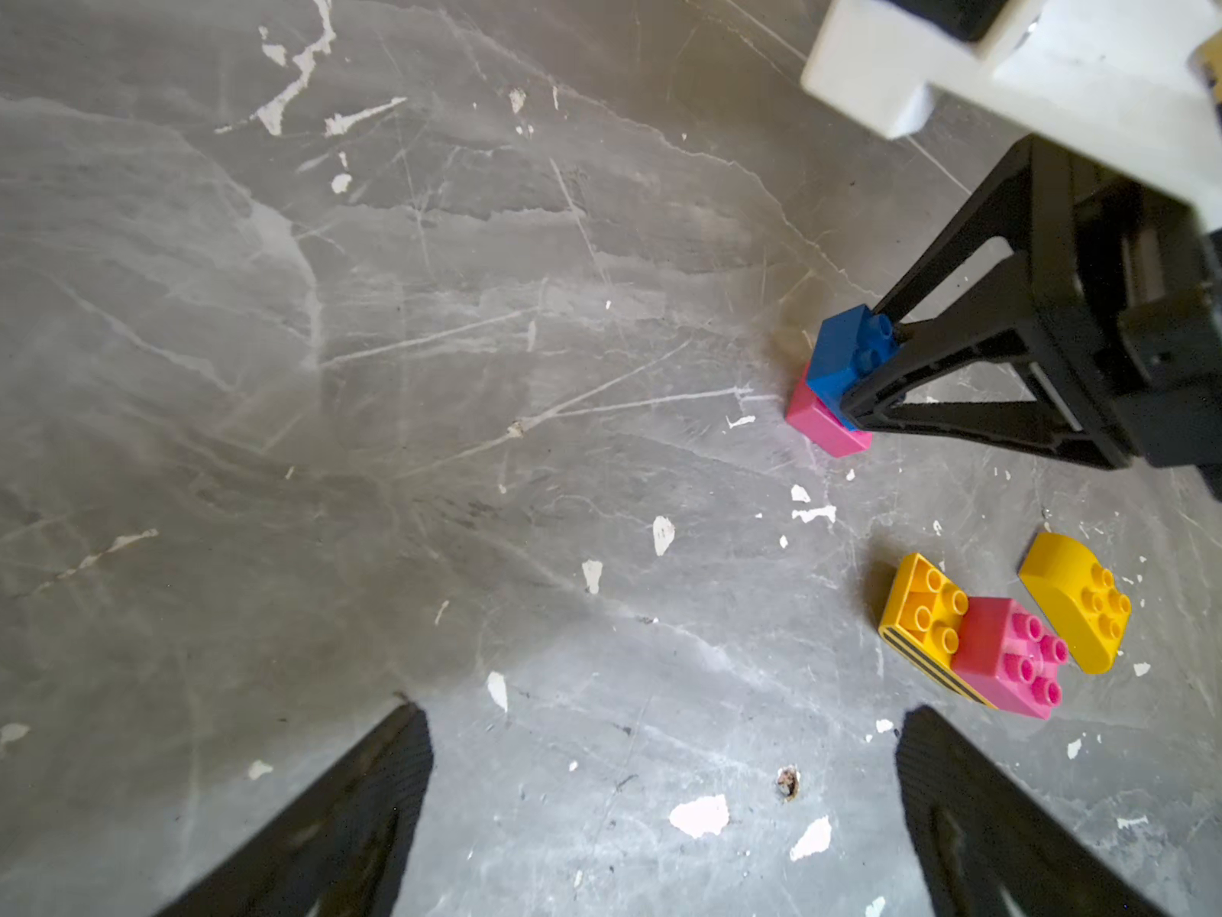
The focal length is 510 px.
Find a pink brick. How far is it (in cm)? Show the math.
Pixel: (1011, 657)
Edge pixels: (999, 709), (1024, 609)
Apparent size = sqrt((1024 - 999)**2 + (709 - 609)**2) = 103 px
Physical size ~ 3.9 cm
Depth = focal length * physical size / apparent size = 510 * 3.9 / 103 = 19.3 cm
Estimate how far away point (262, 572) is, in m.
0.139
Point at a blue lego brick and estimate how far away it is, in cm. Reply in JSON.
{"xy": [858, 341], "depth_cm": 18.6}
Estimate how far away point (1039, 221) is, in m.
0.124
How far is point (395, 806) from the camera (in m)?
0.085
